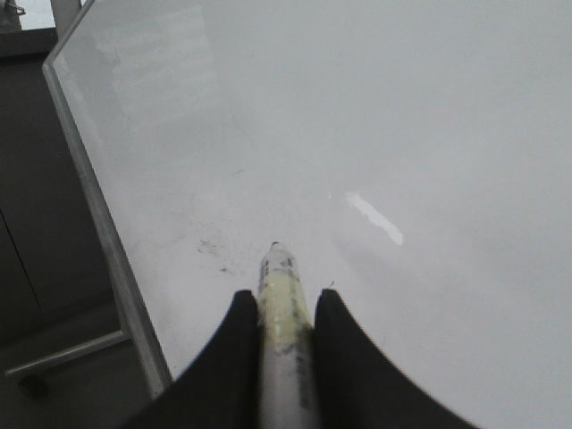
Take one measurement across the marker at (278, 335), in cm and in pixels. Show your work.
Actual span ≈ 1.0 cm
Edges: (261, 335), (309, 335)
Span in pixels = 309 - 261 = 48 px
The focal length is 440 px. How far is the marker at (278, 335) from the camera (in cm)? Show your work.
Depth = focal length · actual span / span in pixels = 440 · 1.0 / 48 = 9.2 cm
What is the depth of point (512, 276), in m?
0.192
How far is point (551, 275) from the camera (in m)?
0.183
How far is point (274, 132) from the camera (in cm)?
31.1
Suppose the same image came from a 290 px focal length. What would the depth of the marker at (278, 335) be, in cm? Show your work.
Depth = focal length · actual span / span in pixels = 290 · 1.0 / 48 = 6.0 cm
